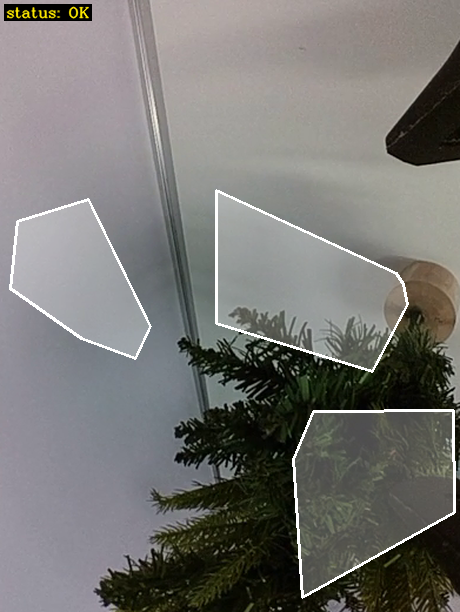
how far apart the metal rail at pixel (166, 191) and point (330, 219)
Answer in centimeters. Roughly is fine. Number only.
25

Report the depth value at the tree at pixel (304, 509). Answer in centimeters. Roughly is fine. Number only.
16

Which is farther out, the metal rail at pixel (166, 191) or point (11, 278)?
metal rail at pixel (166, 191)

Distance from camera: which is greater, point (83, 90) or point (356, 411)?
point (83, 90)

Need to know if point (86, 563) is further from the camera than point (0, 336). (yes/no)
yes

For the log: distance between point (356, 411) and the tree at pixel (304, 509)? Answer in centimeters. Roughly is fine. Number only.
5

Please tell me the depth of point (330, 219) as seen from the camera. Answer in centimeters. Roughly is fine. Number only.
43

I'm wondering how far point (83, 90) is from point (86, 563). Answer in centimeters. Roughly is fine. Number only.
78

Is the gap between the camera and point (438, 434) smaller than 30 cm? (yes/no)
yes

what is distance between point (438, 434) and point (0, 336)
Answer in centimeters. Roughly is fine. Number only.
45

